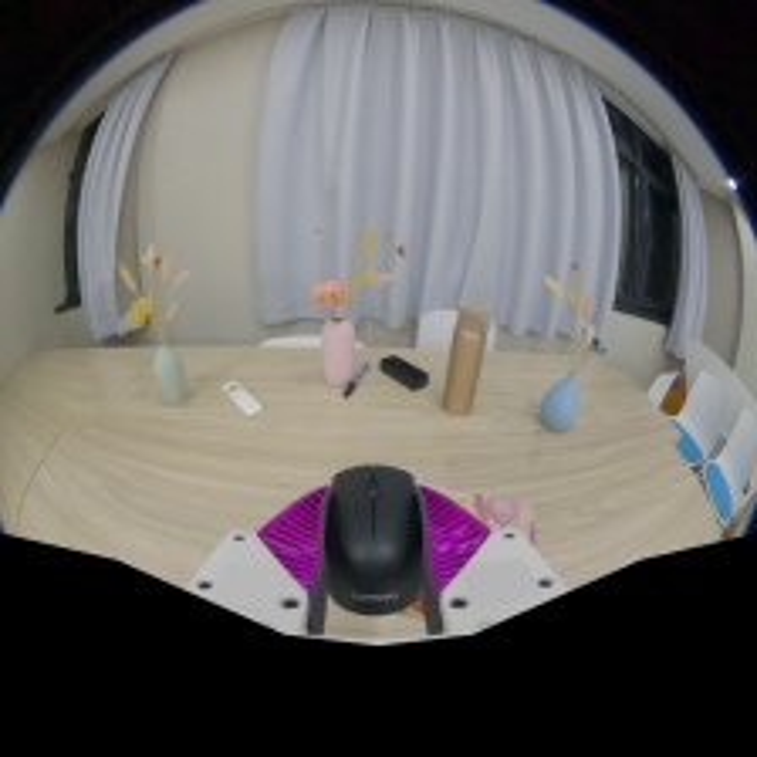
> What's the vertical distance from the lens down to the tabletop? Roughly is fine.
~346 mm
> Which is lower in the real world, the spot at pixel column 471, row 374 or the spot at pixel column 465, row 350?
the spot at pixel column 471, row 374
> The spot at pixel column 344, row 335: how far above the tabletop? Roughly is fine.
~123 mm
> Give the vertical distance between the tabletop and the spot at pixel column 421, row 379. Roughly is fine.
~24 mm
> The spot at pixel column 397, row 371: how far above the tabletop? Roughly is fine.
~23 mm
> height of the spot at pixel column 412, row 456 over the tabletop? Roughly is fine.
~0 mm
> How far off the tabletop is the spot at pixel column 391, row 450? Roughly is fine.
~0 mm
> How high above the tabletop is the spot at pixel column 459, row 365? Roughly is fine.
~110 mm
